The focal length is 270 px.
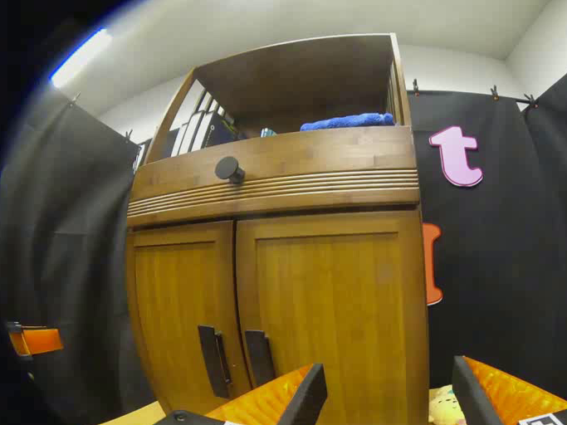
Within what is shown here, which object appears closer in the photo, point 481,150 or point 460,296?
point 460,296

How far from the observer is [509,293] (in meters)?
0.61

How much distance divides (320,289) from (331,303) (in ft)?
0.09

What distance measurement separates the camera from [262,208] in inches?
15.48

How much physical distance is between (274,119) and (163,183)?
59.5 centimetres

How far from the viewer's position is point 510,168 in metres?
0.74

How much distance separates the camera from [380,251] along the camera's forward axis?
32.9 cm

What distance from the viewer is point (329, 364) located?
1.025 feet

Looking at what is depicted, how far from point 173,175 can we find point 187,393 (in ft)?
1.52

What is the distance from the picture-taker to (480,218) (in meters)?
0.74

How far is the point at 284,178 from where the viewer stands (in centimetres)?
40.4

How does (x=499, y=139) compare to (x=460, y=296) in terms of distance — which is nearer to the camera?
(x=460, y=296)

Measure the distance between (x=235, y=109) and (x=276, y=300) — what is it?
815 millimetres

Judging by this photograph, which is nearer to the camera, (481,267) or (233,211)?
(233,211)

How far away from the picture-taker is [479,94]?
904mm

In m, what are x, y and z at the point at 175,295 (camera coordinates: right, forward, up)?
(-0.201, 0.422, -0.149)

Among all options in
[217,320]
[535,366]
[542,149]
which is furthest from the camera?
[542,149]

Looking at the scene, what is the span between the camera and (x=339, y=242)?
0.35m

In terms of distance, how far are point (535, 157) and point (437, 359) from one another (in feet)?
3.36

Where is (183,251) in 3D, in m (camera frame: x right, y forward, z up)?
(-0.177, 0.435, -0.066)

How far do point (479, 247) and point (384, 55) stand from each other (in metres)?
0.78

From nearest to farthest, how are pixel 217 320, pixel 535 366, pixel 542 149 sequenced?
pixel 217 320
pixel 535 366
pixel 542 149

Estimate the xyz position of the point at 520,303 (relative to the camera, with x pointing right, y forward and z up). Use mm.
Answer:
(790, 580, -343)
